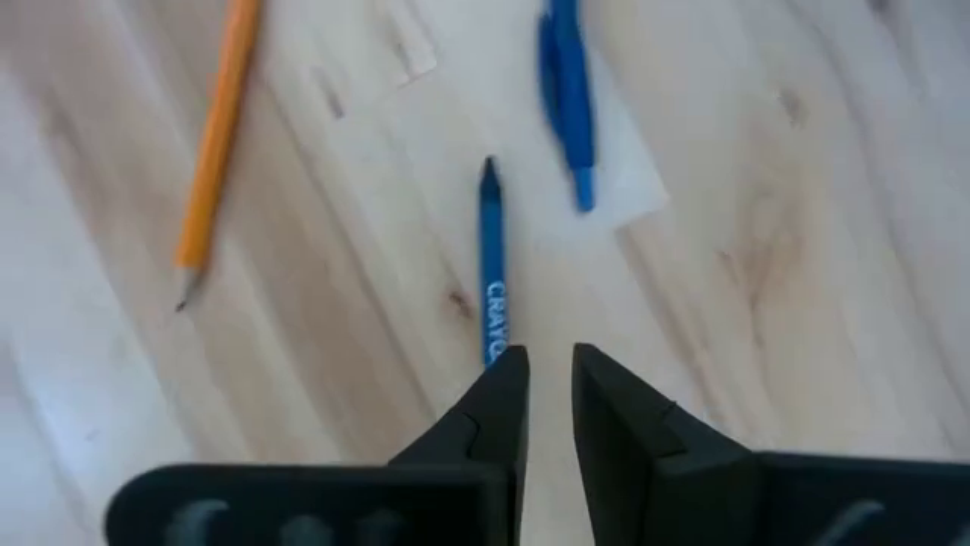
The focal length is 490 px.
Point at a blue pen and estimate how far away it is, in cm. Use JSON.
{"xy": [564, 84], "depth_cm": 14.4}
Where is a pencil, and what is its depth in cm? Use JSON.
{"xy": [200, 213], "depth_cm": 15.4}
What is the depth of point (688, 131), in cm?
14.8
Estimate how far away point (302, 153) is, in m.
0.155
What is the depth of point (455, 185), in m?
0.153
